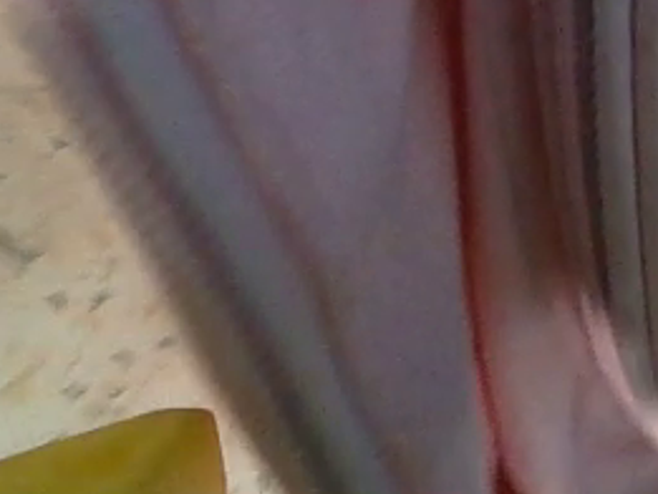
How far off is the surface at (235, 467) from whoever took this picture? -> Its depth is about 0.152 metres.
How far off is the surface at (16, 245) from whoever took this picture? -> Its depth is about 0.116 metres.
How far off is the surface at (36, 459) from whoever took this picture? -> Its depth is about 0.086 metres.
